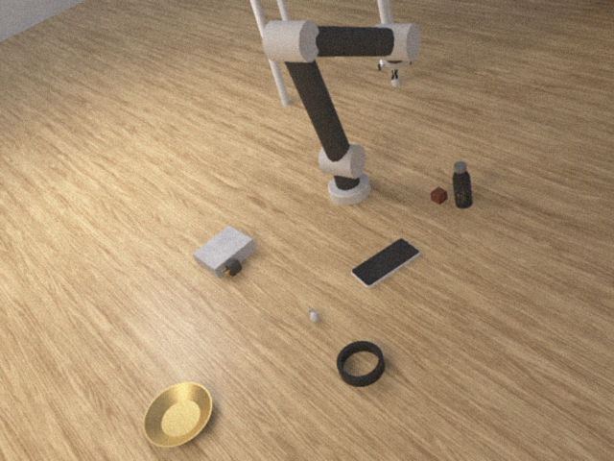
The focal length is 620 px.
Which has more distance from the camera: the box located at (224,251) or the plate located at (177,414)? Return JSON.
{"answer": "box"}
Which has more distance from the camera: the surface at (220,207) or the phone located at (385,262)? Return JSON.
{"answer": "surface at (220,207)"}
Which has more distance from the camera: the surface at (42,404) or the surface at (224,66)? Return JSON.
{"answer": "surface at (224,66)"}
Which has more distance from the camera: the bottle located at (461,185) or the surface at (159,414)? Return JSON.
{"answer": "bottle located at (461,185)"}
